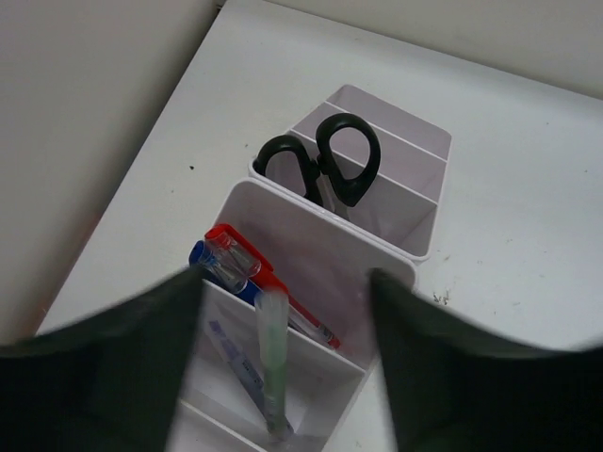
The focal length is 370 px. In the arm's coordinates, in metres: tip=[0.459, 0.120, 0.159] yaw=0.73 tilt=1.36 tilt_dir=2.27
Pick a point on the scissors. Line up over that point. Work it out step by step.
Scissors: pixel (349, 190)
Where the gripper would land: (270, 339)
Error right in the image ≈ 0.035 m
Error up in the image ≈ 0.059 m
Image right, in the arm's axes = (cos(yaw), sin(yaw)) = (cos(0.73), sin(0.73)) = (0.745, 0.667)
Image up, in the arm's axes = (-sin(yaw), cos(yaw)) = (-0.667, 0.745)
Move = error right × image right + error up × image up = 0.035 × (0.745, 0.667) + 0.059 × (-0.667, 0.745) = (-0.013, 0.067) m
New position = tip + move = (0.459, 0.120) + (-0.013, 0.067) = (0.446, 0.187) m
Distance to move = √((-0.013)² + 0.067²) = 0.068 m
Lined up already (within 0.02 m)? 0.068 ≥ 0.02, so no
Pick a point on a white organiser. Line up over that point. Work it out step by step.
White organiser: pixel (323, 259)
Where the gripper would land: (270, 339)
Error right in the image ≈ 0.022 m
Error up in the image ≈ 0.020 m
Image right, in the arm's axes = (cos(yaw), sin(yaw)) = (cos(0.73), sin(0.73)) = (0.745, 0.667)
Image up, in the arm's axes = (-sin(yaw), cos(yaw)) = (-0.667, 0.745)
Move = error right × image right + error up × image up = 0.022 × (0.745, 0.667) + 0.020 × (-0.667, 0.745) = (0.003, 0.030) m
New position = tip + move = (0.459, 0.120) + (0.003, 0.030) = (0.462, 0.150) m
Distance to move = √(0.003² + 0.030²) = 0.030 m
Lined up already (within 0.02 m)? 0.030 ≥ 0.02, so no
